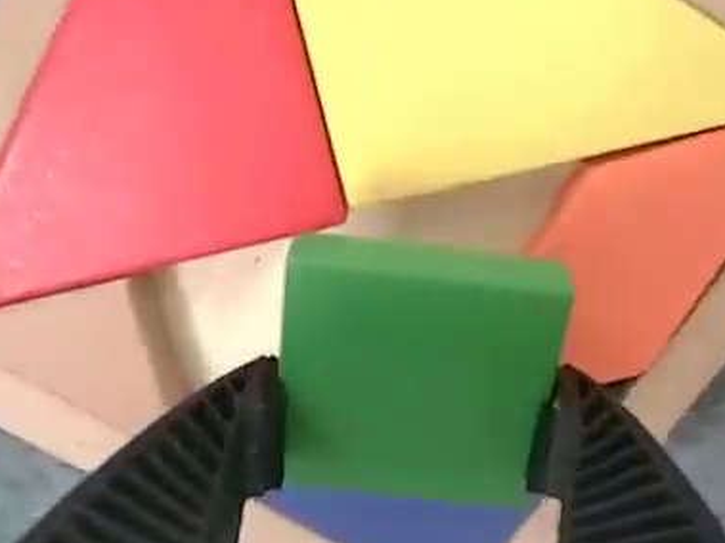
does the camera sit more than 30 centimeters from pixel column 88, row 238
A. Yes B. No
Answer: B
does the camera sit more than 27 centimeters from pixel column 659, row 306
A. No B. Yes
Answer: A
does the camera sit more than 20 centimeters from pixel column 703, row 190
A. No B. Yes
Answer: A
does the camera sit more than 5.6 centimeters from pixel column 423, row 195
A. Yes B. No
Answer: A
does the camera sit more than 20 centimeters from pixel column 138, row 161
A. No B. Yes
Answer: A
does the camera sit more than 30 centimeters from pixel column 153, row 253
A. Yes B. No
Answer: B
